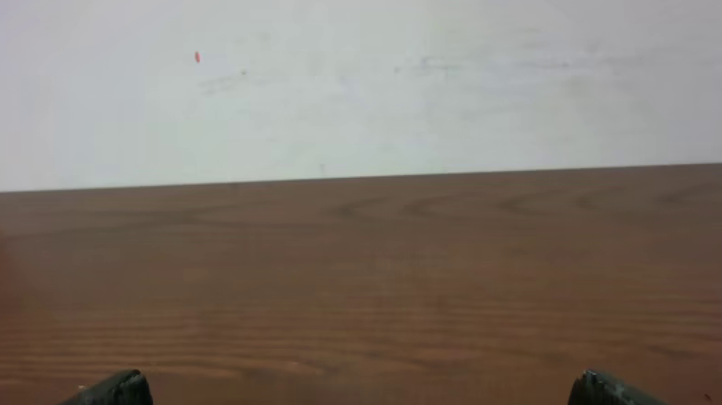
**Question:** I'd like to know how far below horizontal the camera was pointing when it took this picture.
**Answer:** 26 deg

